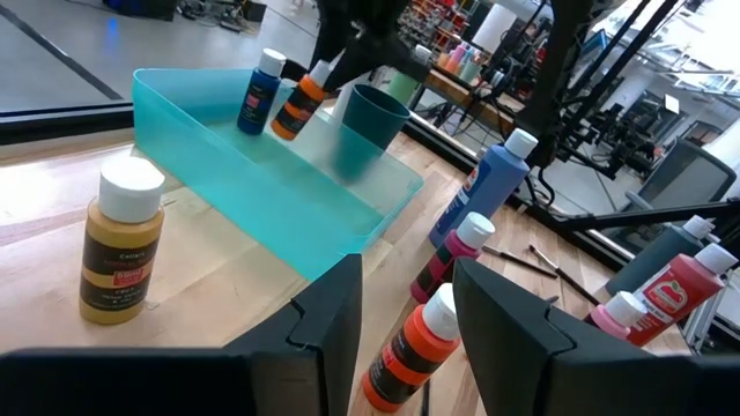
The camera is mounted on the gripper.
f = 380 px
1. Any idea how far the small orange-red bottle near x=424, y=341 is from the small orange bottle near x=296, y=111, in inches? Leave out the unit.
12.1
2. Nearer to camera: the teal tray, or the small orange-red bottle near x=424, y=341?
small orange-red bottle
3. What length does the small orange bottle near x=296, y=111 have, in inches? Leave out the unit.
3.9
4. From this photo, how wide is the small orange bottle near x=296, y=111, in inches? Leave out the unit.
1.3
